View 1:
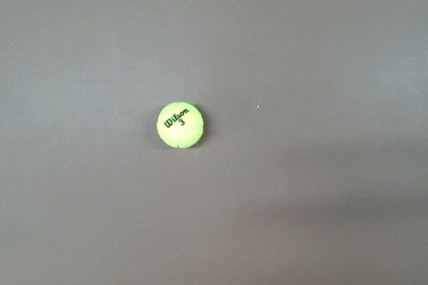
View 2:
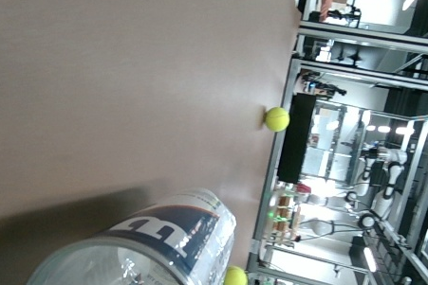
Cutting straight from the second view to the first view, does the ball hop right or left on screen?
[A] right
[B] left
[B]
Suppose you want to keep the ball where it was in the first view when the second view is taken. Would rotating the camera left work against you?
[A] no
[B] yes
[B]
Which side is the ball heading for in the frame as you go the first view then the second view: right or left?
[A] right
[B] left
[A]
